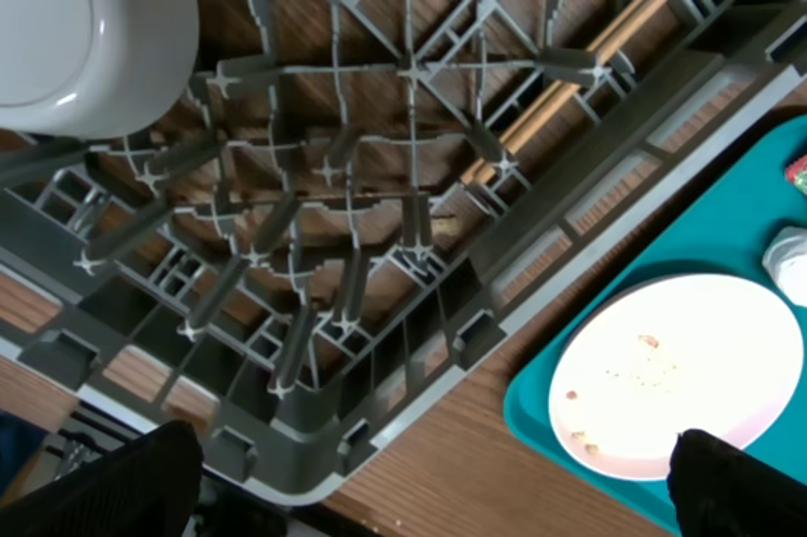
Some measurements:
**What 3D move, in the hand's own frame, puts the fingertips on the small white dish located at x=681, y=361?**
0.182 meters to the right; 0.149 meters down; 0.232 meters forward

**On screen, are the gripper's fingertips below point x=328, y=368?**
Yes

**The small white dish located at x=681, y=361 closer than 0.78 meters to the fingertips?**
Yes

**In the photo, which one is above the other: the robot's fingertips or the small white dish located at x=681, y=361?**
The small white dish located at x=681, y=361

